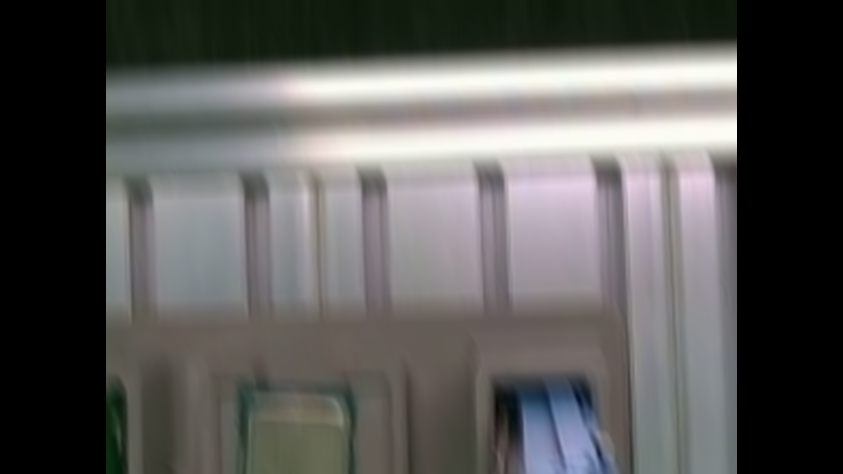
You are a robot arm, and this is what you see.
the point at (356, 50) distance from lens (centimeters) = 113
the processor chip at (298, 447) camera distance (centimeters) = 27
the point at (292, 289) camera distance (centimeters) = 29
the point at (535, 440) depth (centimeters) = 18
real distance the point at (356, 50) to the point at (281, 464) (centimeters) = 92
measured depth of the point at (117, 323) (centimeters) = 29
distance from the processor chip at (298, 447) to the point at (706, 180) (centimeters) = 16
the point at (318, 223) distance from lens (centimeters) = 29
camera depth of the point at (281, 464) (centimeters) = 27
